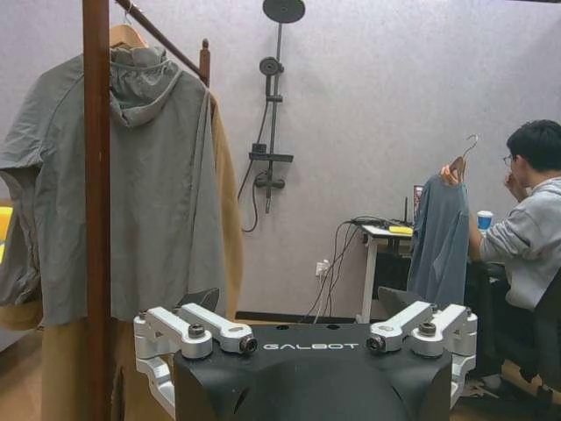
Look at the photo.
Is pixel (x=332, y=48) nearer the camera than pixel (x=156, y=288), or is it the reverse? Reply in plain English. Of pixel (x=332, y=48) and pixel (x=156, y=288), the one in front from the camera's view is pixel (x=156, y=288).
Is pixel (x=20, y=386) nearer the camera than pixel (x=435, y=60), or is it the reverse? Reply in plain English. Of pixel (x=20, y=386) and pixel (x=435, y=60), the one in front from the camera's view is pixel (x=20, y=386).
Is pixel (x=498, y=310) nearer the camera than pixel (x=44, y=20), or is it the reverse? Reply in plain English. Of pixel (x=498, y=310) and pixel (x=44, y=20), the one in front from the camera's view is pixel (x=498, y=310).
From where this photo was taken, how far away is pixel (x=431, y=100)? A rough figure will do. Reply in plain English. The distance between the lens and pixel (x=431, y=100) is 222cm.
